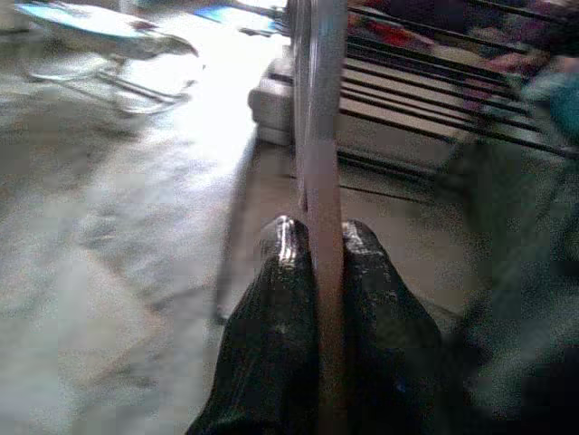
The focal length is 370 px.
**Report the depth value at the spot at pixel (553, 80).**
97.0 cm.

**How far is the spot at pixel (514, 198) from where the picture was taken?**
94.3 cm.

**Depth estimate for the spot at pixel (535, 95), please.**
101.2 cm.

